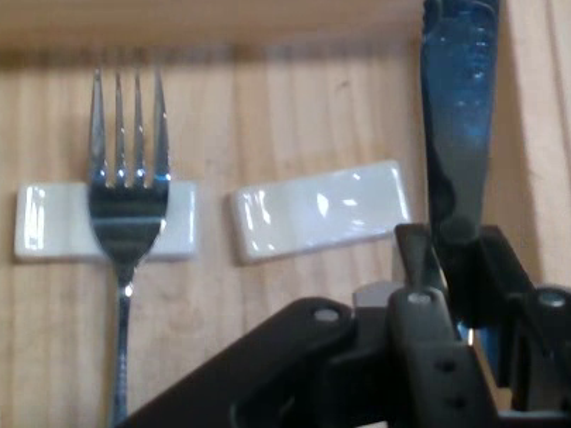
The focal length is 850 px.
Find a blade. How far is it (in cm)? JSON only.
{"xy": [463, 49], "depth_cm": 17.1}
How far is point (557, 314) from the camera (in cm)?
13.4
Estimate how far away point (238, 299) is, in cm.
37.5
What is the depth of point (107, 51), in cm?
39.5
